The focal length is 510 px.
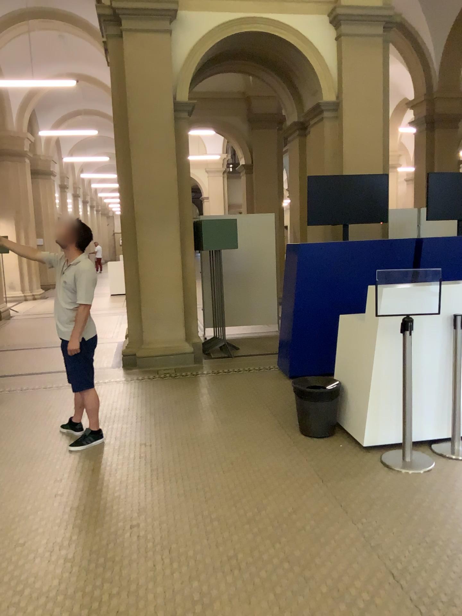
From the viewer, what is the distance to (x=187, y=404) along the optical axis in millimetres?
4777

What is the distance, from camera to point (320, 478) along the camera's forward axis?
3.21 metres

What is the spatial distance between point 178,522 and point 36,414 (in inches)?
91.4

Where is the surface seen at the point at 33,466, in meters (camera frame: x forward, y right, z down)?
(3.55, -1.38, 1.12)

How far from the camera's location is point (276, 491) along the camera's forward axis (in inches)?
121

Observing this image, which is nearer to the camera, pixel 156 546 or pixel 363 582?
pixel 363 582

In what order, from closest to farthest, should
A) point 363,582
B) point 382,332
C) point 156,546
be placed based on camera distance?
point 363,582 < point 156,546 < point 382,332

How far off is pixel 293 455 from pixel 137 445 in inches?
46.5

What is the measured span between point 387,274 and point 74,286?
2.23 meters

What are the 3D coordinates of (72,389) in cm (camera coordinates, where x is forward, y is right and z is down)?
(387, -121, 63)

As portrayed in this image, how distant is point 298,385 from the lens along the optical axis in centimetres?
412

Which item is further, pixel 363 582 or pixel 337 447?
pixel 337 447

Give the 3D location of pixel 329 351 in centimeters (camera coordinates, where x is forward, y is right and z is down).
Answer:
(416, 80, 37)

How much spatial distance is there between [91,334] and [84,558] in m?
1.75

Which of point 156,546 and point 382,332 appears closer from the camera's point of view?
point 156,546

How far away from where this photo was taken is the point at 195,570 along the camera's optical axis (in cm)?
237

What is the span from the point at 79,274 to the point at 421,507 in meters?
2.72

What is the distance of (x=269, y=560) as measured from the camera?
2412mm

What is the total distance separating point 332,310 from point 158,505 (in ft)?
6.58

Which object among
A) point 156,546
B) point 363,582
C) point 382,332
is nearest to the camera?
point 363,582

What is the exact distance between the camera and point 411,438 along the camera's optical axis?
370cm

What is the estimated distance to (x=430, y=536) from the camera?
257 cm

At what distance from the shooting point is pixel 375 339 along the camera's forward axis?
11.4 ft
